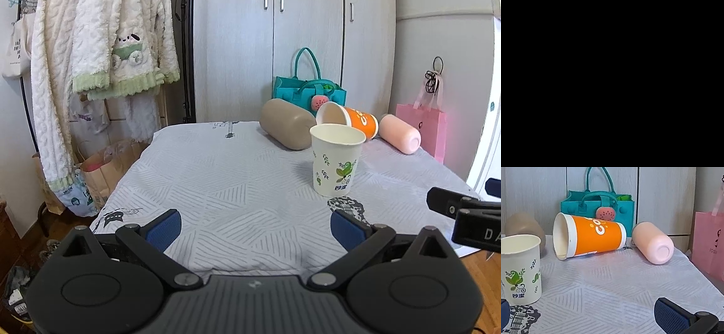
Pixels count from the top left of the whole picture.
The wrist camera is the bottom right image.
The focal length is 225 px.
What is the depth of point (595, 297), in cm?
31.1
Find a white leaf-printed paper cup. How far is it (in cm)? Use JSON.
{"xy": [517, 269], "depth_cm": 26.2}
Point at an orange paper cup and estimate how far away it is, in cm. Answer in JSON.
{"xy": [589, 236], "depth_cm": 41.8}
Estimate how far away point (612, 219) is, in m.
0.889
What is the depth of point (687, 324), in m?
0.091
